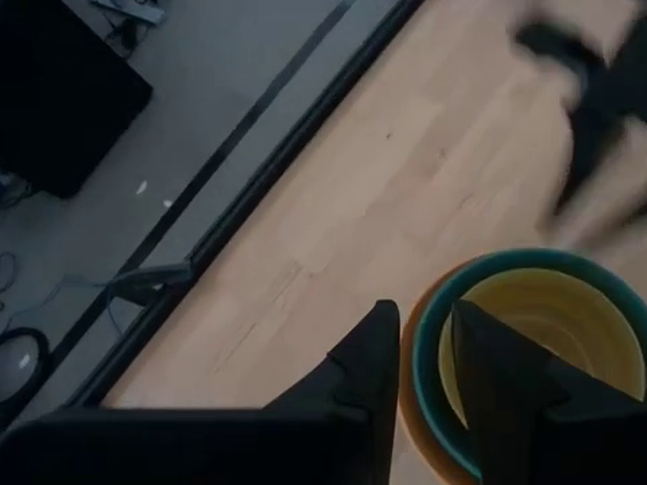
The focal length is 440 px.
fingertips to the teal bowl @ (x=553, y=260), forward component along the tool axis only, in cm?
approx. 18.0cm
The teal bowl @ (x=553, y=260), relative to the gripper: left side or right side?
right
Tell me the along-axis distance from the gripper's tips to the yellow bowl @ (x=541, y=301). Report lengths in cm.
approx. 18.3cm
